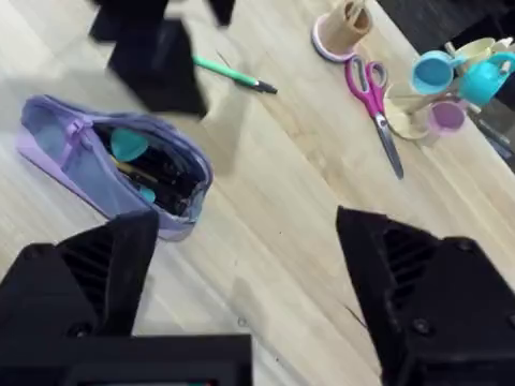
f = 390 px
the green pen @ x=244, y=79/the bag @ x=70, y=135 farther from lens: green pen
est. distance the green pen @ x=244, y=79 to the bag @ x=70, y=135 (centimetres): 26.2
